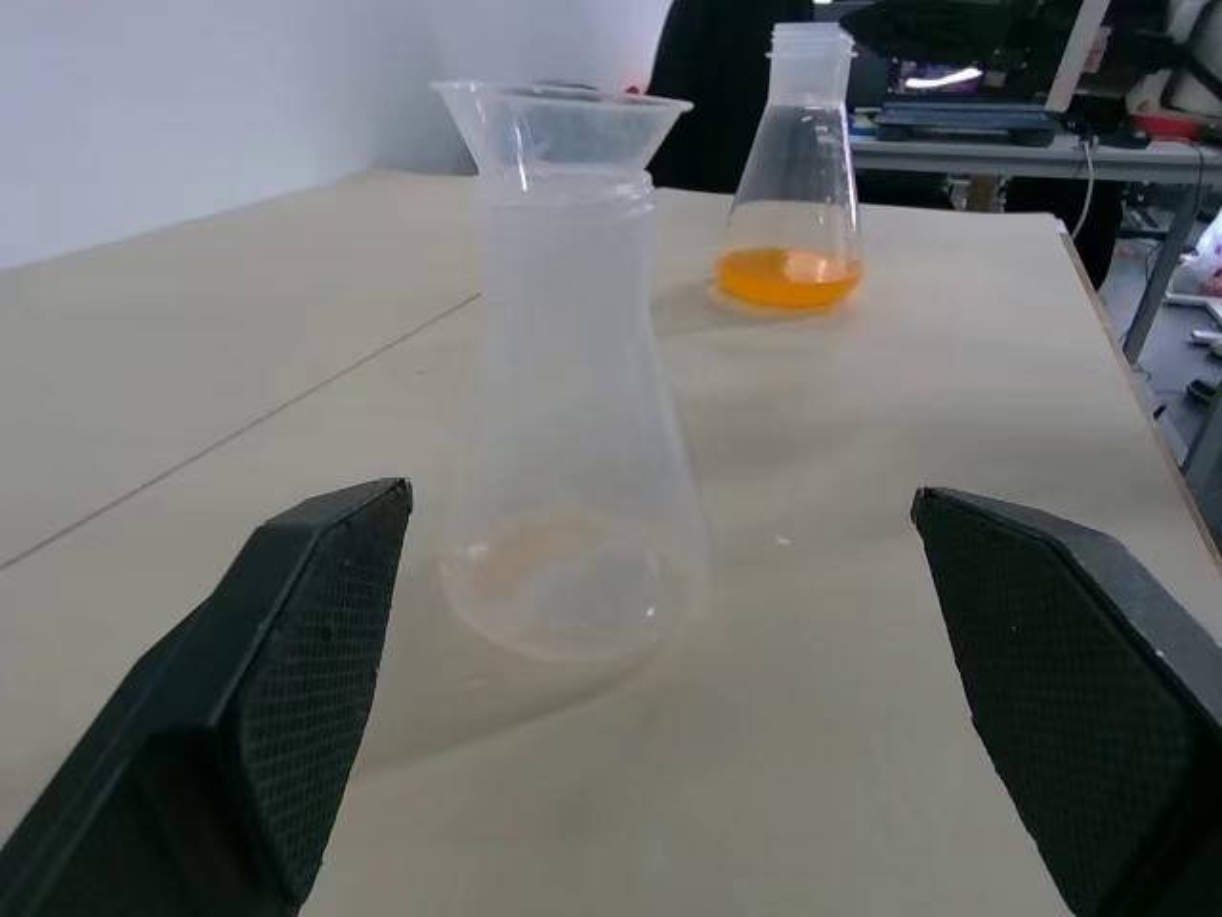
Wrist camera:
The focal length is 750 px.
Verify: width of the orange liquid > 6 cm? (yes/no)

no

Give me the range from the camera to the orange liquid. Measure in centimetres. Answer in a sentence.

The camera is 46.2 cm from the orange liquid.

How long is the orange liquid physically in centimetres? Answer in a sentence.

I'd say 8.8 cm.

